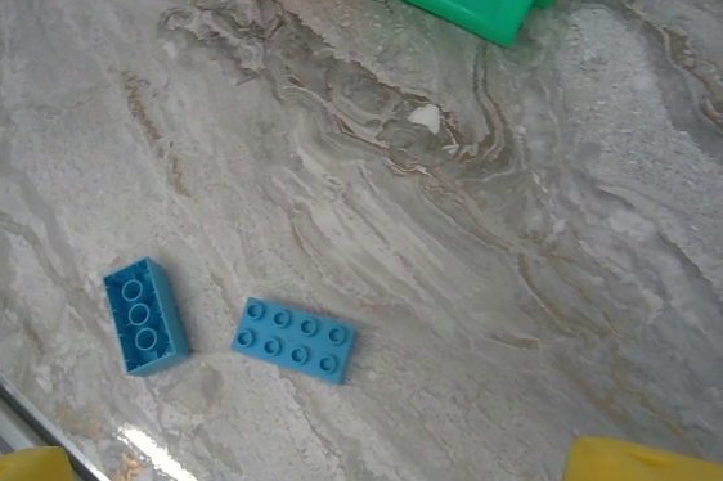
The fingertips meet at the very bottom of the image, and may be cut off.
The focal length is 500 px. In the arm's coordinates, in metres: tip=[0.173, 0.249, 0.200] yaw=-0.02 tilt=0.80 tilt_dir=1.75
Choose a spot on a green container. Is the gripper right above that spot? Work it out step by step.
Green container: at (489, 5)
Going straight down, the gripper lands at: (388, 457)
Error right in the picture: about 0.078 m
Error up in the picture: about 0.245 m
Picture right, in the arm's axes = (cos(yaw), sin(yaw)) = (cos(-0.02), sin(-0.02)) = (1.000, -0.020)
Picture up, in the arm's axes = (-sin(yaw), cos(yaw)) = (0.020, 1.000)
Move = error right * picture right + error up * picture up = 0.078 * (1.000, -0.020) + 0.245 * (0.020, 1.000) = (0.083, 0.243) m
Goal = tip + move = (0.173, 0.249) + (0.083, 0.243) = (0.256, 0.492) m
Distance to move = sqrt(0.083^2 + 0.243^2) = 0.257 m
Lined up (within 0.02 m)? 0.257 >= 0.02, so no
